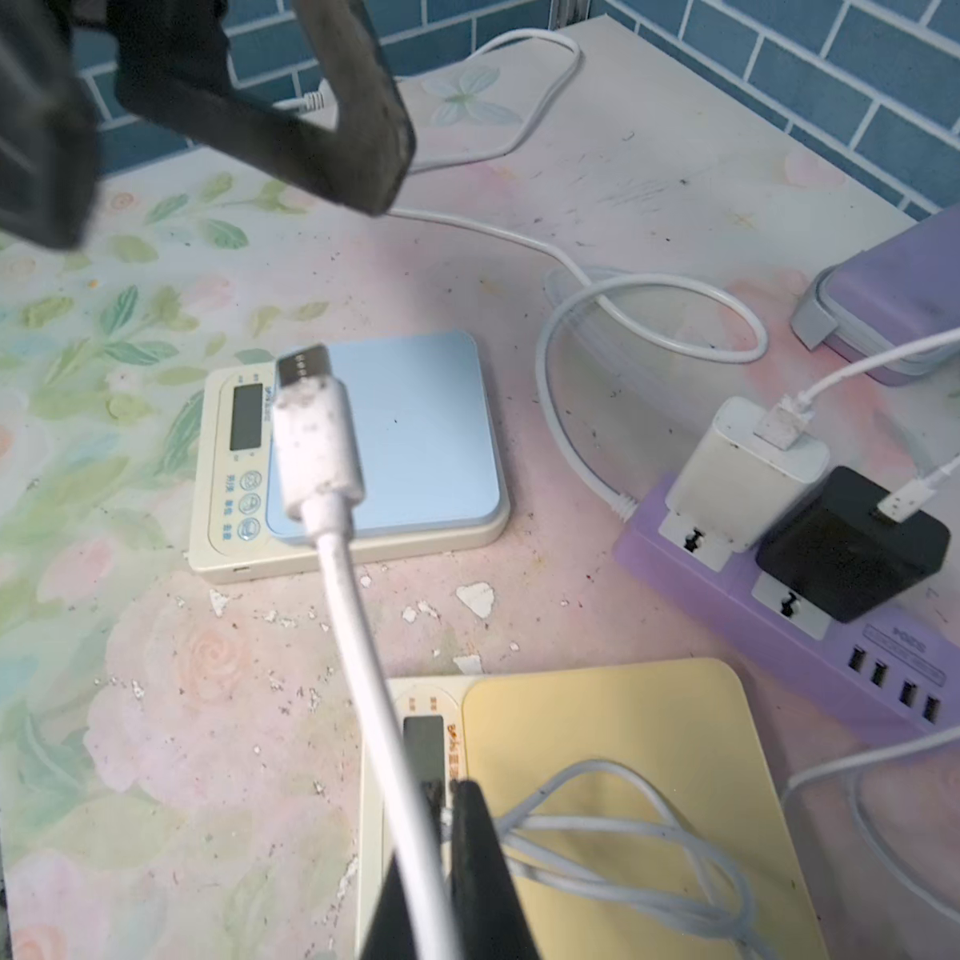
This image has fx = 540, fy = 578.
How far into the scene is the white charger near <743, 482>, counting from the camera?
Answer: 24.3 cm
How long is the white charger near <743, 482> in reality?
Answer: 6.6 cm
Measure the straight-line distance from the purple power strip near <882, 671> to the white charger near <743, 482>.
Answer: 10.3 cm
